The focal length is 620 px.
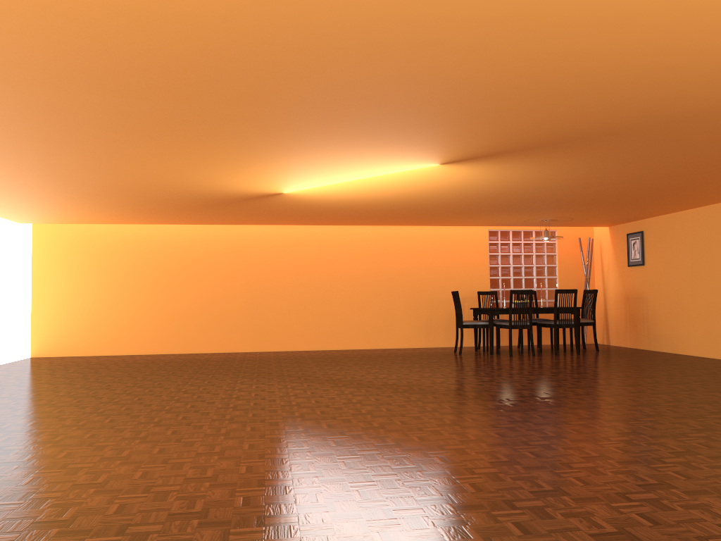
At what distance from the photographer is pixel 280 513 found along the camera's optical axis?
6.76 feet

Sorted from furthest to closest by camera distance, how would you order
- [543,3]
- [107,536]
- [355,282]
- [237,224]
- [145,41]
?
1. [355,282]
2. [237,224]
3. [145,41]
4. [543,3]
5. [107,536]

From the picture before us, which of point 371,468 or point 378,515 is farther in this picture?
point 371,468

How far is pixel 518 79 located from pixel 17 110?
2.56 meters

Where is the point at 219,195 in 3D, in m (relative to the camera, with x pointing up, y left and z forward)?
(0.72, 1.35, 5.96)

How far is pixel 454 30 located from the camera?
2.36 meters

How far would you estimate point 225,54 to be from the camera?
2.56 meters

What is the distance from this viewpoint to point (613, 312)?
8954mm

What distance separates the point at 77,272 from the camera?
8.34 meters

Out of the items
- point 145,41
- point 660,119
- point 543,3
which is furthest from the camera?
point 660,119

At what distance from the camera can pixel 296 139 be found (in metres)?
3.92

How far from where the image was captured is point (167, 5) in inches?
83.9

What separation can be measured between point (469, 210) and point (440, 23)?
16.5 ft

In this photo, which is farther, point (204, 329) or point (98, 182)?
point (204, 329)

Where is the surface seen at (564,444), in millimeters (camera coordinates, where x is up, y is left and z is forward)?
(-831, -976, 2989)

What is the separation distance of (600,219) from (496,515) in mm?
6890

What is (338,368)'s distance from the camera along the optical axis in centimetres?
646

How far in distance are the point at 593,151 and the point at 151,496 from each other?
11.7ft

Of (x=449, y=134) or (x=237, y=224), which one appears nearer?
(x=449, y=134)

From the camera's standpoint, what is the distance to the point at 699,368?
600 cm

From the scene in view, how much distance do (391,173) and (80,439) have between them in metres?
2.98

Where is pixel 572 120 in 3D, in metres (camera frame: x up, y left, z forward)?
(0.86, -1.22, 3.59)

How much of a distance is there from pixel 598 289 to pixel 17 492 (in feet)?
28.0
